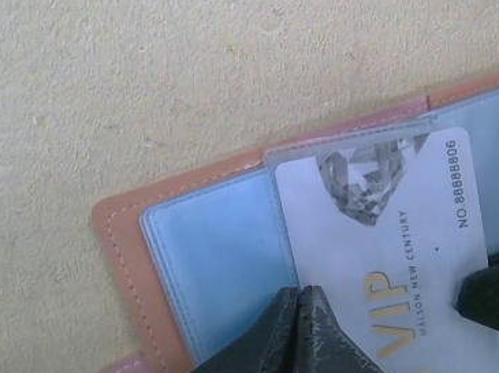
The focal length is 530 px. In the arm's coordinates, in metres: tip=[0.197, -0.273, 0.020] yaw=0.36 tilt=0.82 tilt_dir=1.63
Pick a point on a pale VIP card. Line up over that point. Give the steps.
Pale VIP card: pixel (383, 222)
Going straight down, the gripper lands at: (290, 291)
Error right in the picture ≈ 0.025 m
Error up in the picture ≈ 0.021 m
Picture right, in the arm's axes = (cos(yaw), sin(yaw)) = (cos(0.36), sin(0.36)) = (0.936, 0.352)
Picture up, in the arm's axes = (-sin(yaw), cos(yaw)) = (-0.352, 0.936)
Move = error right · picture right + error up · picture up = 0.025 · (0.936, 0.352) + 0.021 · (-0.352, 0.936) = (0.016, 0.028) m
New position = tip + move = (0.197, -0.273) + (0.016, 0.028) = (0.213, -0.245) m
Length of the move = √(0.016² + 0.028²) = 0.032 m
Lined up before the move (within 0.02 m)? 0.032 ≥ 0.02, so no
